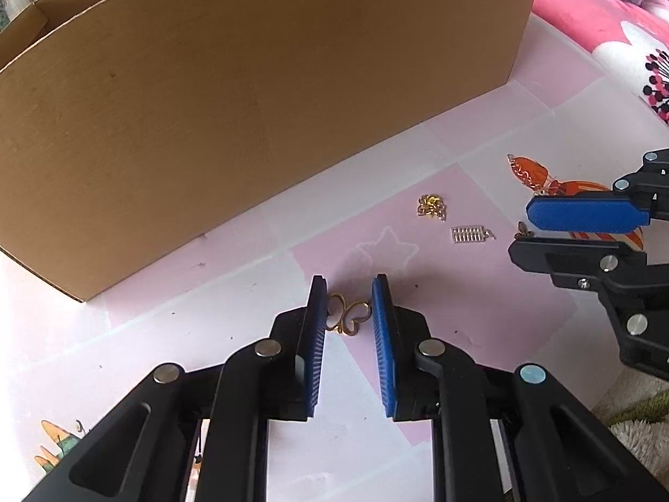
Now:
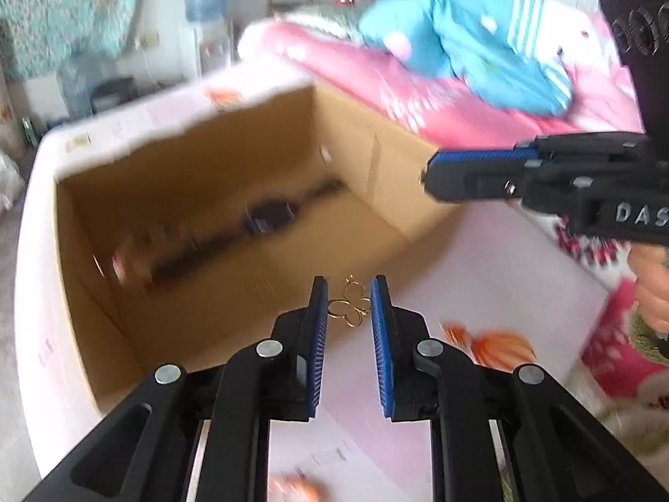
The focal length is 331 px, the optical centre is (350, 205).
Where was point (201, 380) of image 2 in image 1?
on the gripper
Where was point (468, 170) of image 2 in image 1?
moved
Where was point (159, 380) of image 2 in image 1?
on the gripper
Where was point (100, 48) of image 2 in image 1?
out of view
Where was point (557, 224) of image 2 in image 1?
[648, 87]
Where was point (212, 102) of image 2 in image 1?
out of view
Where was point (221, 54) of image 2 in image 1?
out of view
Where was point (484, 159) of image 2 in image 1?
moved
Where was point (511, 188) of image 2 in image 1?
moved
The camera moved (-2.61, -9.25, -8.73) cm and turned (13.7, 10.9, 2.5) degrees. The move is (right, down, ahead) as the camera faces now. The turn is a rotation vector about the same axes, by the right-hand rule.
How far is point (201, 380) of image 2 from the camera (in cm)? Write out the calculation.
Match in image 1: it moves with the camera, so can't triangulate
Depth by eye ≈ 6.9 cm
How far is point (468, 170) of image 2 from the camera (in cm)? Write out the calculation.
Match in image 1: it moved, so can't triangulate
Depth by eye ≈ 13.8 cm
